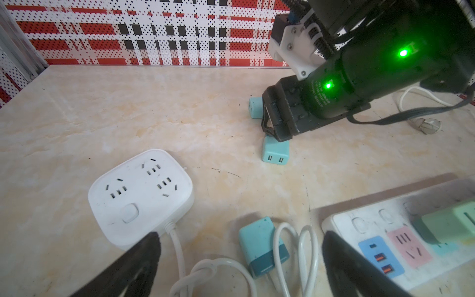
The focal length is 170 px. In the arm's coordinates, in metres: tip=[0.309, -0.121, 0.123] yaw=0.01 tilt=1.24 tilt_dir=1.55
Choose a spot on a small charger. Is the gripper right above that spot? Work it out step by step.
Small charger: at (254, 244)
Spot straight below the gripper: (231, 279)
Error right in the picture ≈ 0.022 m
Error up in the picture ≈ 0.025 m
Picture right, in the arm's axes = (cos(yaw), sin(yaw)) = (cos(0.01), sin(0.01)) = (1.000, 0.010)
Picture up, in the arm's axes = (-sin(yaw), cos(yaw)) = (-0.010, 1.000)
Move = error right · picture right + error up · picture up = 0.022 · (1.000, 0.010) + 0.025 · (-0.010, 1.000) = (0.022, 0.025) m
Goal = tip + move = (0.309, -0.121) + (0.022, 0.025) = (0.331, -0.096) m
Distance to move = √(0.022² + 0.025²) = 0.033 m
Lined up (within 0.02 m)? 0.033 ≥ 0.02, so no
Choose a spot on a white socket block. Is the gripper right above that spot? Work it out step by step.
White socket block: at (139, 193)
Spot straight below the gripper: (231, 279)
Error right in the picture ≈ -0.110 m
Error up in the picture ≈ 0.071 m
Picture right, in the arm's axes = (cos(yaw), sin(yaw)) = (cos(0.01), sin(0.01)) = (1.000, 0.010)
Picture up, in the arm's axes = (-sin(yaw), cos(yaw)) = (-0.010, 1.000)
Move = error right · picture right + error up · picture up = -0.110 · (1.000, 0.010) + 0.071 · (-0.010, 1.000) = (-0.111, 0.070) m
Goal = tip + move = (0.309, -0.121) + (-0.111, 0.070) = (0.198, -0.051) m
Distance to move = √((-0.111)² + 0.070²) = 0.131 m
Lined up (within 0.02 m)? 0.131 ≥ 0.02, so no
